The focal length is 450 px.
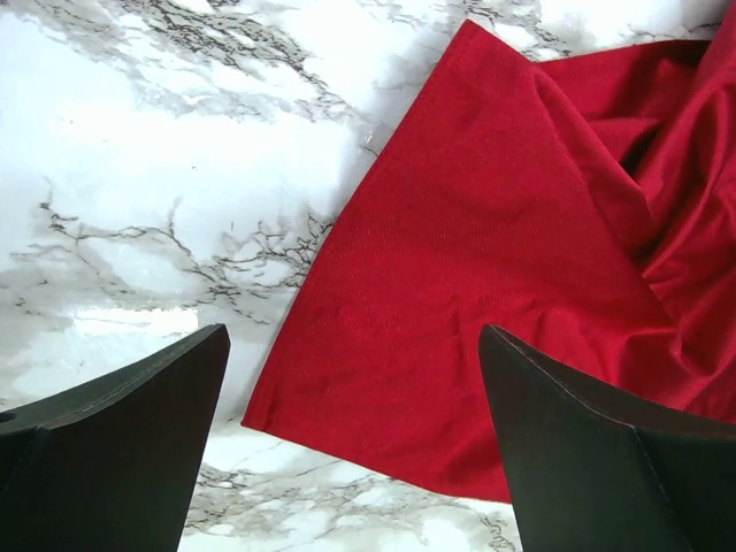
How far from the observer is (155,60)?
0.648ft

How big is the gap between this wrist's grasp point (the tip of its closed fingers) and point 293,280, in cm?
9.1

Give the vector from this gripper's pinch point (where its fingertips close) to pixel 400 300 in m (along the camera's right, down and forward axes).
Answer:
(0.022, -0.008, 0.095)

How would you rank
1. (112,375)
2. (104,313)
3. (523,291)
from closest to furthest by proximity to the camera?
(112,375) < (104,313) < (523,291)

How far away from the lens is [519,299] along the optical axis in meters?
0.260

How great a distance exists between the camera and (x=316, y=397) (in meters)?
0.245

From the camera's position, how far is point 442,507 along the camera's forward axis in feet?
0.930

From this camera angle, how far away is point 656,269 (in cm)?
26.7

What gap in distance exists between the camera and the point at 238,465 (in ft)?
0.806

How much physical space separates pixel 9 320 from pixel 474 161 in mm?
236

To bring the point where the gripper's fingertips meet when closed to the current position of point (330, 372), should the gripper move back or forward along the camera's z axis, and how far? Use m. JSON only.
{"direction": "forward", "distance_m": 0.095}

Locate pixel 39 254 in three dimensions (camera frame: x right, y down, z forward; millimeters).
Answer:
(-151, -12, 202)

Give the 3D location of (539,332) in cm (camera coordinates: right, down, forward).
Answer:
(10.1, 3.1, 26.9)

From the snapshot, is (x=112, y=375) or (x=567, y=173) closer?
(x=112, y=375)

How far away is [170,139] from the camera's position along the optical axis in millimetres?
206

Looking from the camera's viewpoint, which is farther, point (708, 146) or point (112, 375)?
point (708, 146)

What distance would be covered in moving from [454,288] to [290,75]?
0.450ft

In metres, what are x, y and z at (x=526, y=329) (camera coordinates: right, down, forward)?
(0.092, 0.028, 0.266)

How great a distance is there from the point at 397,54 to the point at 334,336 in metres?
0.146

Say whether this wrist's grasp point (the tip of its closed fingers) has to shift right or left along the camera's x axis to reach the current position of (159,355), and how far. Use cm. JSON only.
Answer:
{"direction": "left", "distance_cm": 4.8}

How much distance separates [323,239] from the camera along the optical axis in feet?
0.757

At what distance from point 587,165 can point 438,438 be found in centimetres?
17.5

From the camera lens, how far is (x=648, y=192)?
0.814 ft

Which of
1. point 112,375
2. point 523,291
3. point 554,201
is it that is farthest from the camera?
point 523,291

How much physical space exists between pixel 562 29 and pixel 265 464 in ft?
0.938

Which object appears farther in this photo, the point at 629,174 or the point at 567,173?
the point at 629,174

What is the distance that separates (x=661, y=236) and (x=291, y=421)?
9.32 inches
